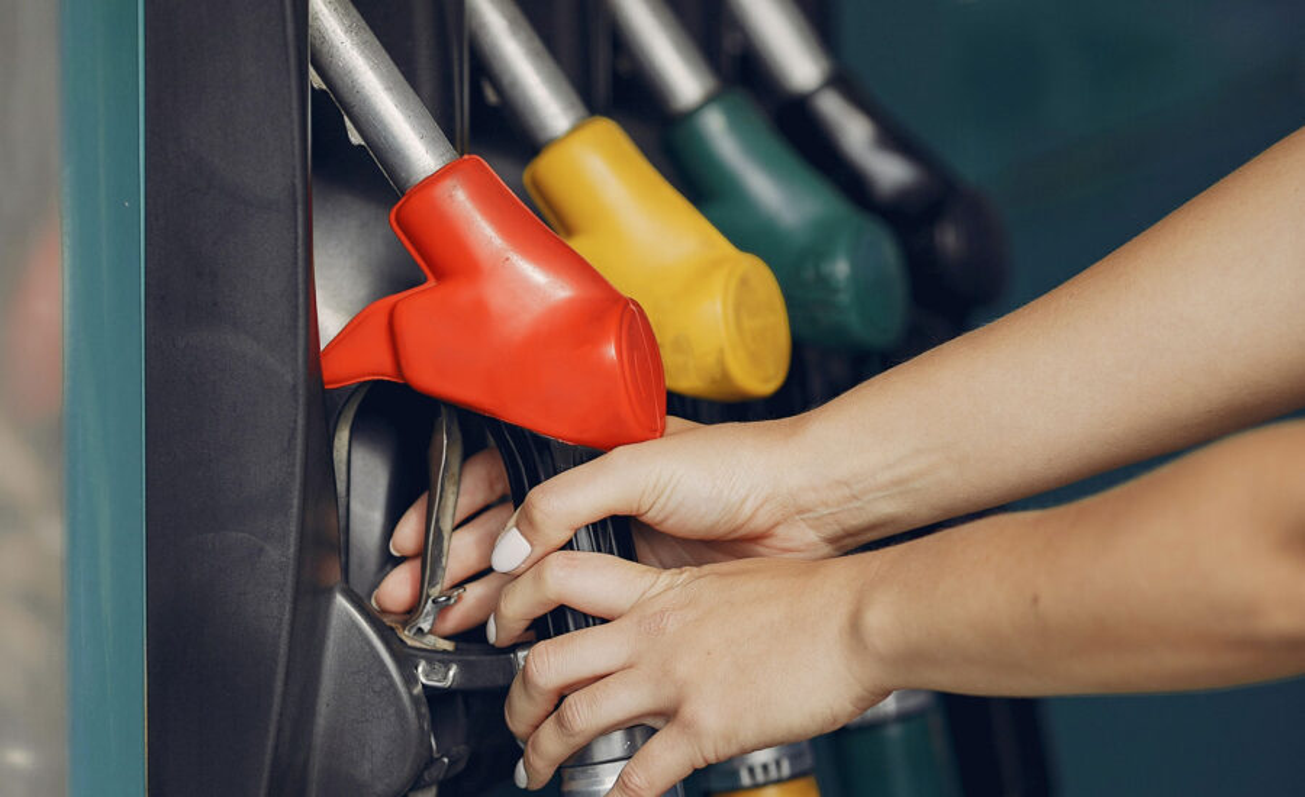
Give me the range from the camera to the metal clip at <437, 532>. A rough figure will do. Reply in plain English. Maybe 77 cm.
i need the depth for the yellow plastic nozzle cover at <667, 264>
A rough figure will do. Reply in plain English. 81 cm or so.
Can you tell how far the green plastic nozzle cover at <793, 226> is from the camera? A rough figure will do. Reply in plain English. The depth is 88 cm.
